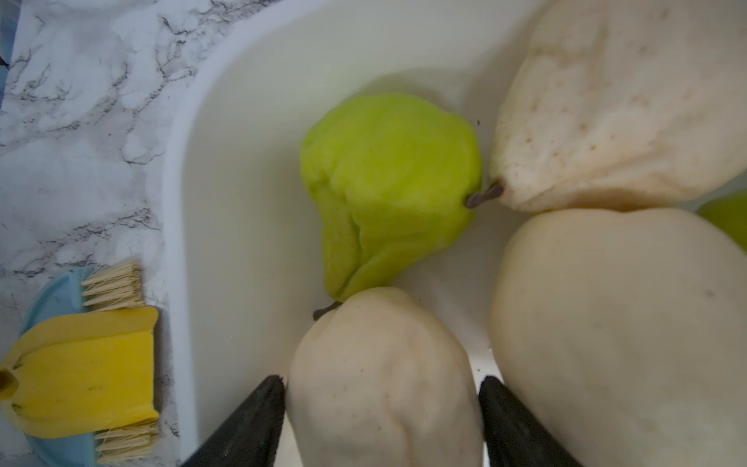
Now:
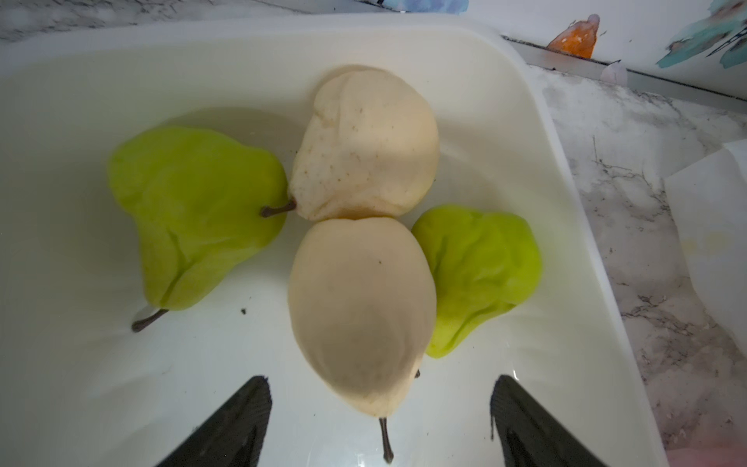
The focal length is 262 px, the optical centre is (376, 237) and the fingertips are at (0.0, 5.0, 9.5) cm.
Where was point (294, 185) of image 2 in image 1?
[506, 161]
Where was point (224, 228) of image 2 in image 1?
[415, 220]
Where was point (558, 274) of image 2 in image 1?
out of view
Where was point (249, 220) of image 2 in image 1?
[444, 211]
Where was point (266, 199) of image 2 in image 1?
[465, 181]
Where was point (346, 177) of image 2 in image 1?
[607, 143]
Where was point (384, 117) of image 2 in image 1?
[722, 18]
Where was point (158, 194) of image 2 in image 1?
[346, 176]
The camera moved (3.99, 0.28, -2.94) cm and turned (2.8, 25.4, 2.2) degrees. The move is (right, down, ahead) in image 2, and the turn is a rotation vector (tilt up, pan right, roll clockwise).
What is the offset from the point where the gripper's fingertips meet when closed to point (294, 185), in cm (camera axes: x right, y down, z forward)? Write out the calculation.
In image 1: (506, 161)
Lens distortion: small
Corrected for the turn = (506, 161) rotated by (-2.8, -25.4, -2.2) degrees = (377, 180)
Shift in x = 377 - 294 = 83 px
Pixels from centre = 377 - 376 = 1 px
Depth = (focal length * move right - pixels from centre * move ahead) / shift = (262 * 3.99 - 1 * (-2.94)) / 83 = (1045.38 - (-2.94)) / 83 = 1048.32 / 83 = 12.6 cm
Right of the camera = (x - centre x) * depth / focal length = (294 - 376) * 12.6 / 262 = -3.9 cm
Down from the camera = (y - centre y) * depth / focal length = (185 - 237) * 12.6 / 262 = -2.5 cm
Offset = (right, down, depth) - fingertips = (-3.9, -2.5, 12.6) - (0.0, 5.0, 9.5) = (-3.9, -7.5, 3.1) cm
Would closing now pinch that exact spot? no
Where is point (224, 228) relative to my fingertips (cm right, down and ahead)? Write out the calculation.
In image 1: (415, 220)
Lens distortion: small
Corrected for the turn = (415, 220) rotated by (-2.8, -25.4, -2.2) degrees = (296, 233)
Shift in x = 296 - 224 = 72 px
Pixels from centre = 296 - 376 = -80 px
Depth = (focal length * move right - pixels from centre * move ahead) / shift = (262 * 3.99 - (-80) * (-2.94)) / 72 = (1045.38 - 235.2) / 72 = 810.18 / 72 = 11.3 cm
Right of the camera = (x - centre x) * depth / focal length = (224 - 376) * 11.3 / 262 = -6.6 cm
Down from the camera = (y - centre y) * depth / focal length = (228 - 237) * 11.3 / 262 = -0.4 cm
Offset = (right, down, depth) - fingertips = (-6.6, -0.4, 11.3) - (0.0, 5.0, 9.5) = (-6.6, -5.4, 1.8) cm
Would closing now pinch that exact spot? no
